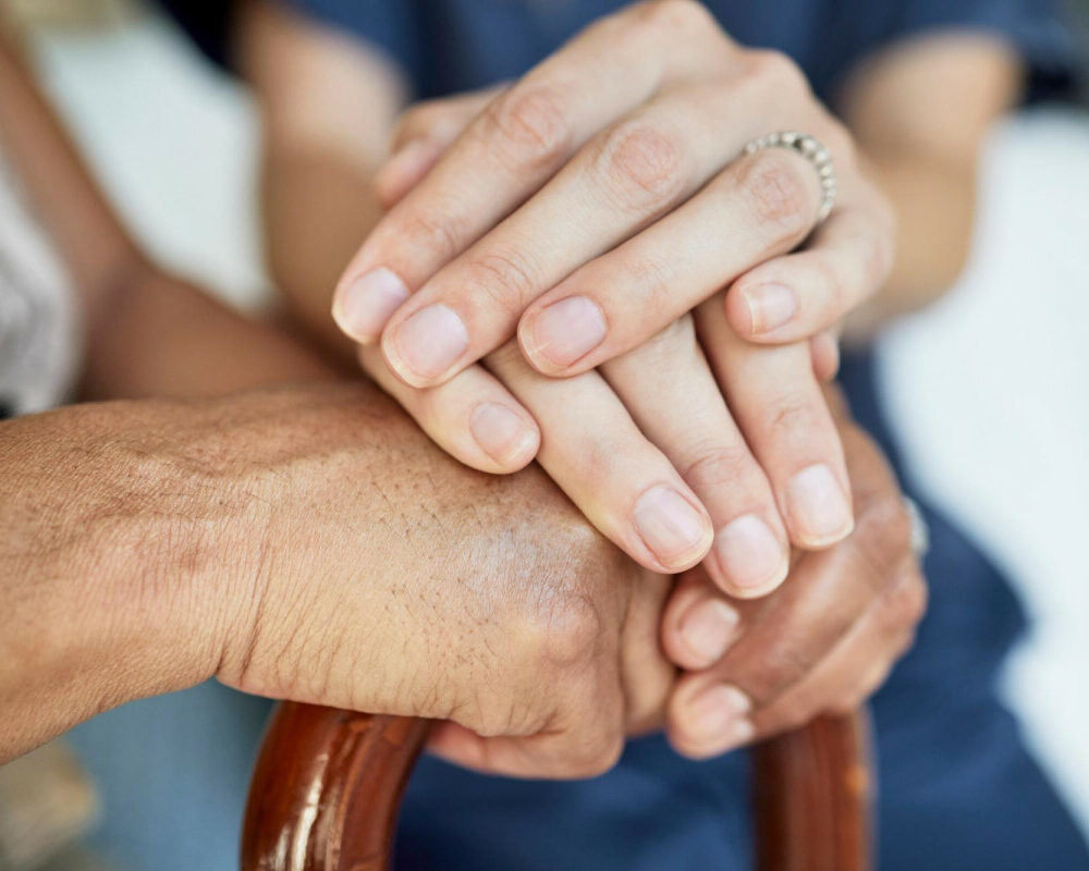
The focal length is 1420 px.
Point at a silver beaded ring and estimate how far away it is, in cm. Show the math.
Location: (810, 156)
Edges: (769, 133), (834, 192)
Span in pixels = √((834 − 769)² + (192 − 133)²) = 88 px
Physical span ≈ 1.8 cm
Distance from the camera = focal length × physical span / span in pixels = 1420 × 1.8 / 88 = 29.0 cm
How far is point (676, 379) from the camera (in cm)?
27.3
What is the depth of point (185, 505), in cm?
23.6
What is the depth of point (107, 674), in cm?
22.4
